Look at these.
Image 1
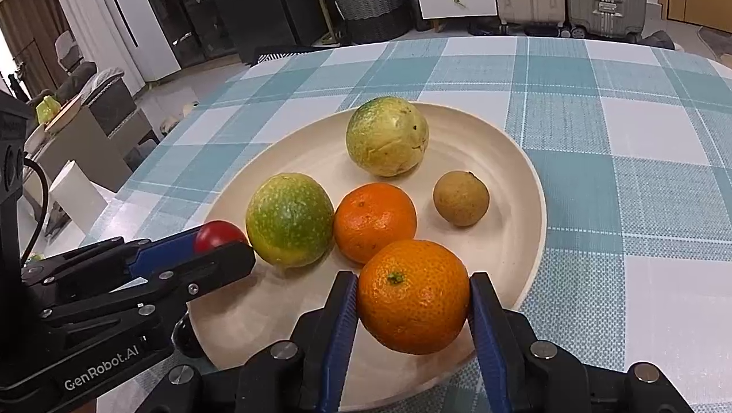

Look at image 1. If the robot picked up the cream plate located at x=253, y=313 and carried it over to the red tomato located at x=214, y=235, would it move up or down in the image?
Up
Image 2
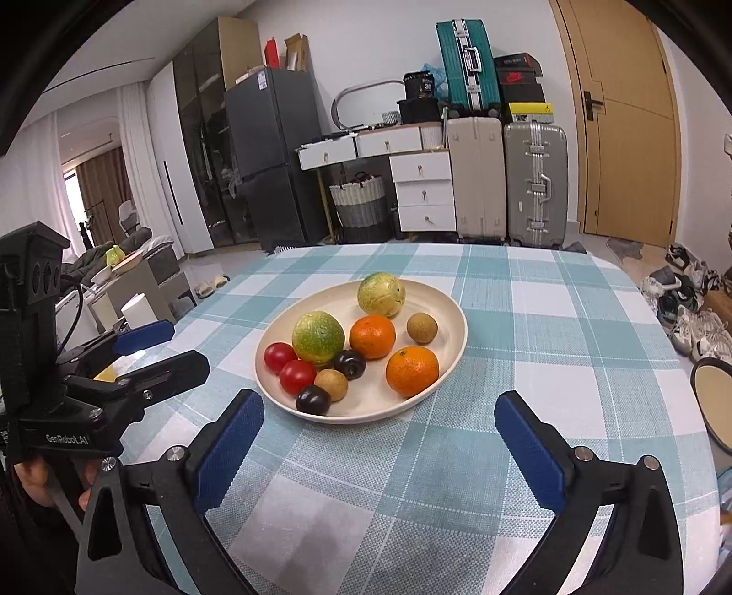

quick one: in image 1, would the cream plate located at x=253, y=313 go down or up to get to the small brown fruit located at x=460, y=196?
Up
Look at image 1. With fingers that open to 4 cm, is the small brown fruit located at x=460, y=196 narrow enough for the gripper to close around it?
Yes
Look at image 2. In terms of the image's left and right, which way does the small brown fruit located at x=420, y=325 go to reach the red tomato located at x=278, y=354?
Left
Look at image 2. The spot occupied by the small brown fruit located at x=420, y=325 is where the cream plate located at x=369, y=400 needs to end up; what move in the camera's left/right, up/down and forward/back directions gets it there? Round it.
4 cm right, 6 cm up and 3 cm forward
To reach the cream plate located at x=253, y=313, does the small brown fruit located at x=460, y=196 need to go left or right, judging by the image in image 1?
Left
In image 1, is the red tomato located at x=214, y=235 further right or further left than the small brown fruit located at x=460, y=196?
Left
